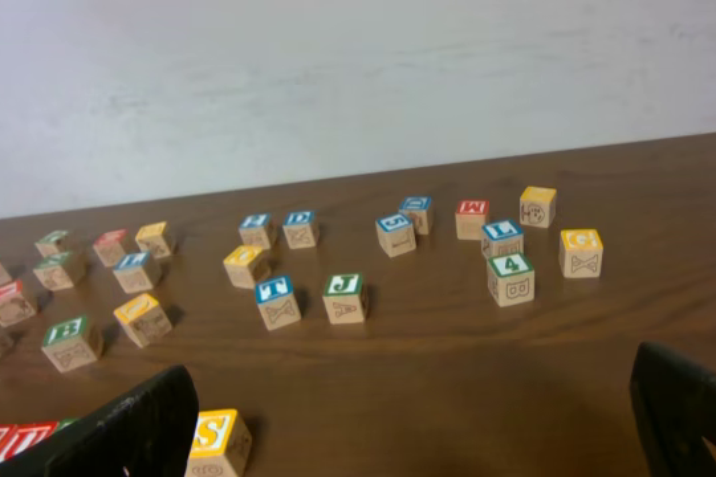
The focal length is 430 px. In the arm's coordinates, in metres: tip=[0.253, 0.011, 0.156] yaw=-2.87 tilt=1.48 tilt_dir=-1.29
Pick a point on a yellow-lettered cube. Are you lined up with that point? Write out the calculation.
Yellow-lettered cube: pixel (582, 247)
Where the gripper would land, going straight down: below the picture
Gap right in the picture ≈ 0.135 m
Gap up in the picture ≈ 0.242 m
Picture right, in the arm's axes = (cos(yaw), sin(yaw)) = (cos(-2.87), sin(-2.87)) = (-0.963, -0.268)
Picture up, in the arm's axes = (-sin(yaw), cos(yaw)) = (0.268, -0.963)
Move = gap right × picture right + gap up × picture up = 0.135 × (-0.963, -0.268) + 0.242 × (0.268, -0.963) = (-0.065, -0.269) m
Target = tip + move = (0.253, 0.011) + (-0.065, -0.269) = (0.188, -0.258) m
Length of the move = √((-0.065)² + (-0.269)²) = 0.277 m
Lined up (within 0.02 m)? 0.277 ≥ 0.02, so no
